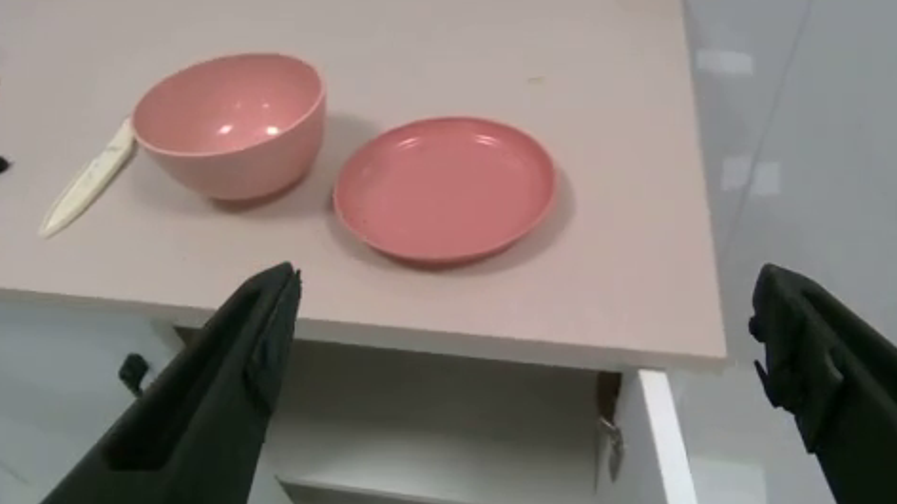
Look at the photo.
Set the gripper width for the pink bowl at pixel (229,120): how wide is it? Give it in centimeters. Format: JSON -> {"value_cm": 14.4}
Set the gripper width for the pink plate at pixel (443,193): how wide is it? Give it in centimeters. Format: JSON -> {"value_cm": 16.5}
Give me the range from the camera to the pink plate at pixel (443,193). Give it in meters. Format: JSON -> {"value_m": 0.491}
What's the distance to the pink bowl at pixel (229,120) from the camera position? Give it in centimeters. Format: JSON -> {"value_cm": 52.4}
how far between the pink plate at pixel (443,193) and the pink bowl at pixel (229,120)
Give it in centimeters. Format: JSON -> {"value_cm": 20.0}
